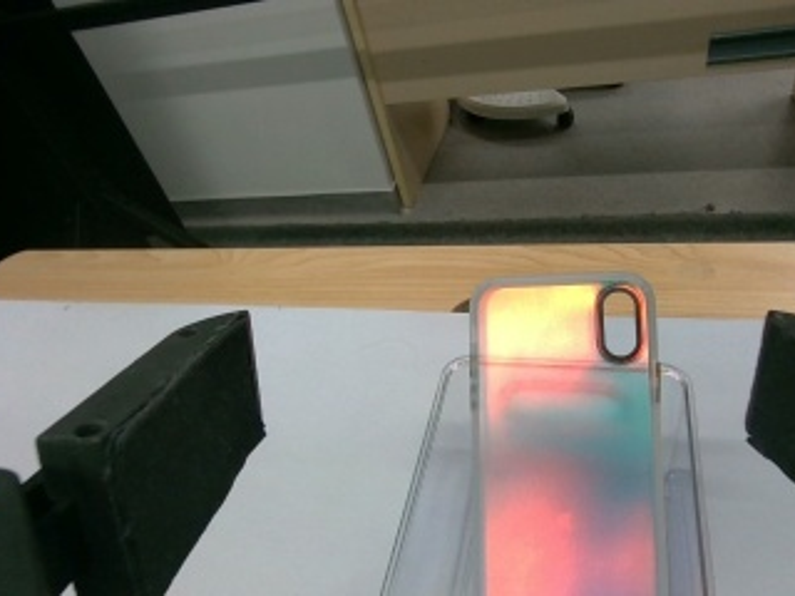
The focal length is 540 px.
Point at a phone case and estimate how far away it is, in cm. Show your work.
Pixel: (562, 356)
Edge pixels: (476, 441), (660, 433)
Span in the image = sqrt((660 - 476)**2 + (441 - 433)**2) = 184 px
True span ~ 7.0 cm
Depth = focal length * true span / span in the image = 540 * 7.0 / 184 = 20.5 cm
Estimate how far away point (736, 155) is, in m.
1.532
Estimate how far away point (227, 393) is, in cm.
8.4
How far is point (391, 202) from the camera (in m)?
1.601
